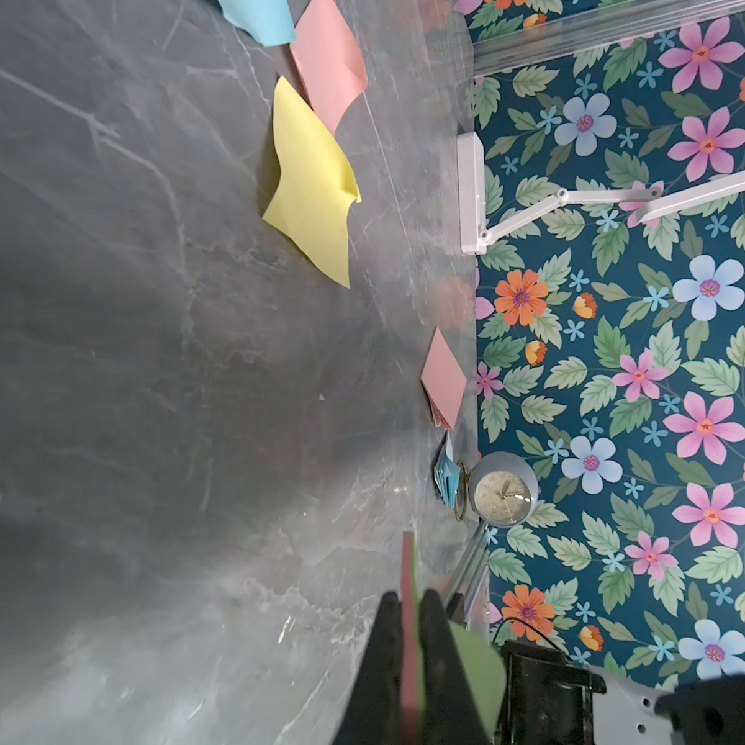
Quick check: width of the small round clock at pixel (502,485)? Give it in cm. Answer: My estimate is 8.7 cm.
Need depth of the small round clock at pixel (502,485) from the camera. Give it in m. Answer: The camera is 0.521 m from the small round clock at pixel (502,485).
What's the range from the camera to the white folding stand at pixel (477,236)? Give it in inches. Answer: Around 22.1 in.
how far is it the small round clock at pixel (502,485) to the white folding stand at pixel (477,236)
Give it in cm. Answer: Just about 30.8 cm.
